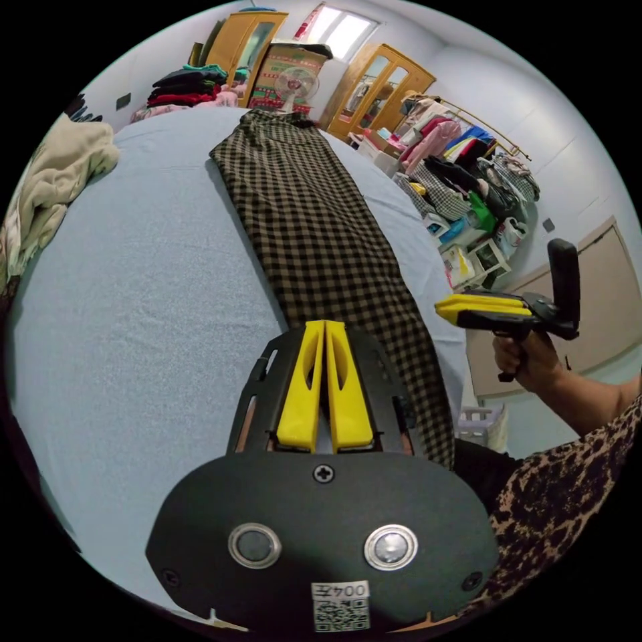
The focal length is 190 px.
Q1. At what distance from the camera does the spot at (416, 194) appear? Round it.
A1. Somewhere near 120 cm.

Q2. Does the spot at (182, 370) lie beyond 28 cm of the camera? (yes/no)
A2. no

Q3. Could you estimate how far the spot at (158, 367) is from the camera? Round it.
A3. Somewhere near 16 cm.

